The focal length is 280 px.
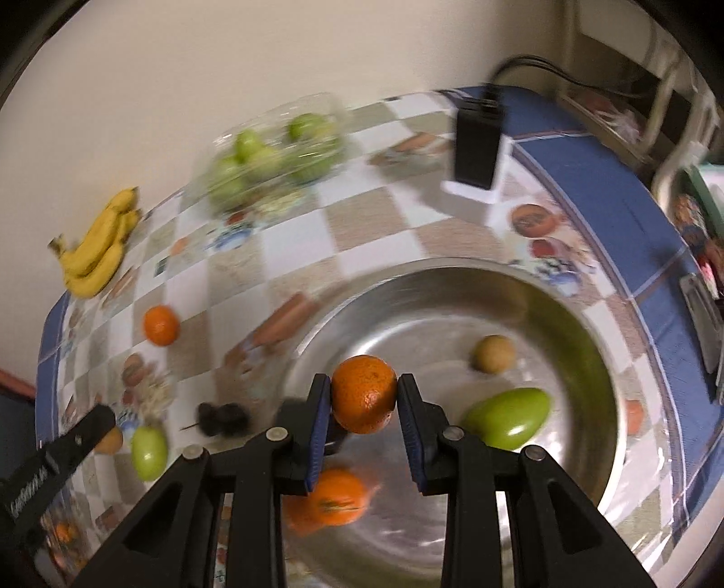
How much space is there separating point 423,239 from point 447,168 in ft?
0.322

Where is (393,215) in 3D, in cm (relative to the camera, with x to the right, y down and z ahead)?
(2.9, -8.6, 23.8)

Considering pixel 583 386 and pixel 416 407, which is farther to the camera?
pixel 583 386

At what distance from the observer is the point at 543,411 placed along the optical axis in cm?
12.8

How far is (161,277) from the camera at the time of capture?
272 mm

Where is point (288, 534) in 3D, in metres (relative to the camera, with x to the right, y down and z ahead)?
(-0.044, 0.134, 0.123)

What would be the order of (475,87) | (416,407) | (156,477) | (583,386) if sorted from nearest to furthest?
(416,407), (583,386), (156,477), (475,87)

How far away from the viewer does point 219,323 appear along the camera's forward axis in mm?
229

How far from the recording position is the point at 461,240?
0.216 meters

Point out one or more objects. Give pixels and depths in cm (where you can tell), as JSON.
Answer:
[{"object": "small tan fruit", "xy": [493, 353], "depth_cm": 15.8}, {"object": "black box", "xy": [475, 145], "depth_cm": 16.0}, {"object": "green fruit", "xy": [507, 419], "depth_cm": 12.9}, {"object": "wide metal bowl", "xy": [602, 407]}]

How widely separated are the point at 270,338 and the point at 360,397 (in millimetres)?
124

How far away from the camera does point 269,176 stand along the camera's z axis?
24.6 cm

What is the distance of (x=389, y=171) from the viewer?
0.856 ft

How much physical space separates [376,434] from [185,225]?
1.114 feet

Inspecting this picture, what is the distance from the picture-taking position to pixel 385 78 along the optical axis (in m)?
0.300

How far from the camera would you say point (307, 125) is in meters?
0.280

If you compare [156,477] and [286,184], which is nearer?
[156,477]

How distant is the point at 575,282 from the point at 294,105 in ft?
1.230
